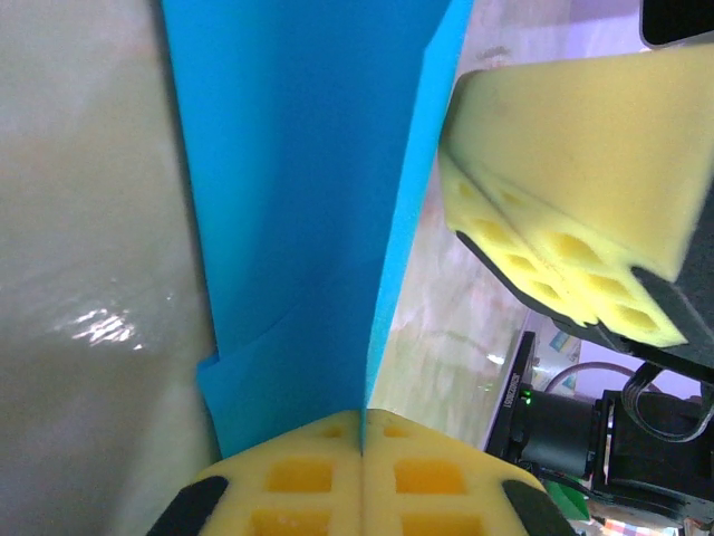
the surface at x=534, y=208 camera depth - 7 cm
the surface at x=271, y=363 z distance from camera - 7 cm
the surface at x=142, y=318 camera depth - 6 cm
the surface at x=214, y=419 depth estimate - 7 cm
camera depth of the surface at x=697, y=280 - 7 cm
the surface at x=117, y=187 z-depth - 5 cm
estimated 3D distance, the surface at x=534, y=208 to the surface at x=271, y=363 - 5 cm
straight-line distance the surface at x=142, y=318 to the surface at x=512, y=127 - 6 cm
